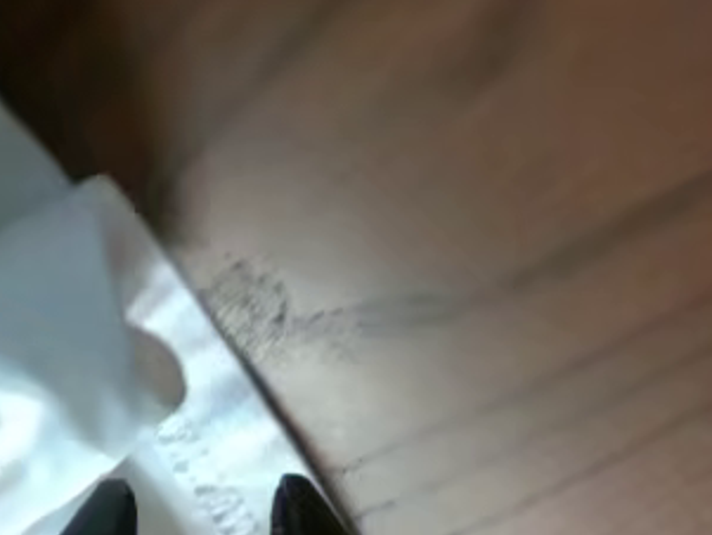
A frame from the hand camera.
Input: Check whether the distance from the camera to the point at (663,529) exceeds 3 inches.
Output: Yes
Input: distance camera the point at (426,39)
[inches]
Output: 4.5 inches
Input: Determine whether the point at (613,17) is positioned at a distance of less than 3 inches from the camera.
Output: No
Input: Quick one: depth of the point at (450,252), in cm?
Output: 13.3 centimeters
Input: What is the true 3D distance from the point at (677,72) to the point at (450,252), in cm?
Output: 4.4 centimeters
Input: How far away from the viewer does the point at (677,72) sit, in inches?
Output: 5.2 inches
